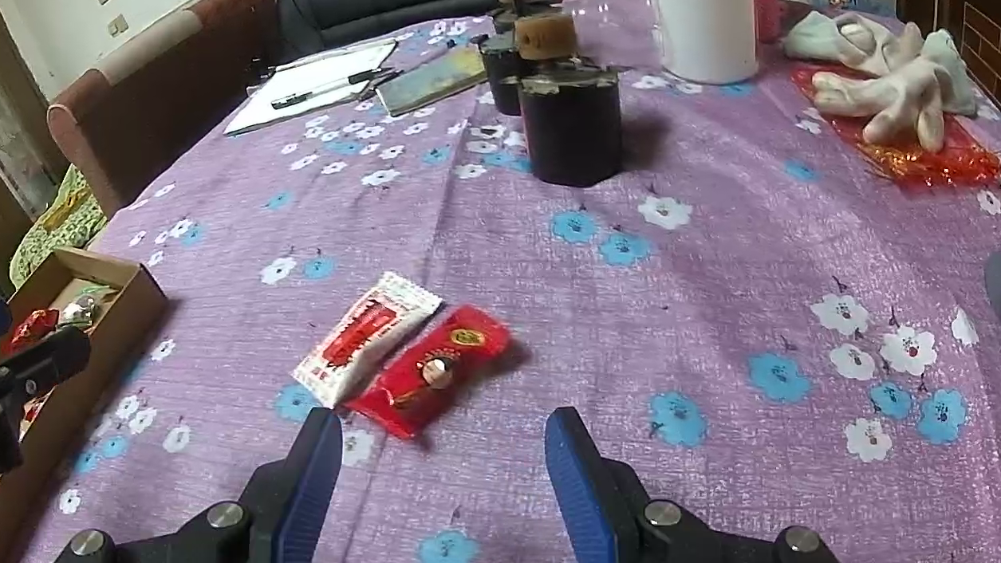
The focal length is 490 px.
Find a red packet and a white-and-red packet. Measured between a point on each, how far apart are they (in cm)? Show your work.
Red packet: at (414, 391), depth ~ 18.4 cm
White-and-red packet: at (396, 305), depth ~ 23.3 cm
Difference in the image plane ~ 3.4 cm
Depth difference = 23.3 - 18.4 = 4.9 cm
Straight-line distance = sqrt(difference in the image plane**2 + depth difference**2) = sqrt(3.4**2 + 4.9**2) = 6.0 cm
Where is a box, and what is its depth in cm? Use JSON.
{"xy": [68, 276], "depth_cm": 38.7}
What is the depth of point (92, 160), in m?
1.09
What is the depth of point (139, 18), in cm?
181.5
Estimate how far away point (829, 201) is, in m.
0.18
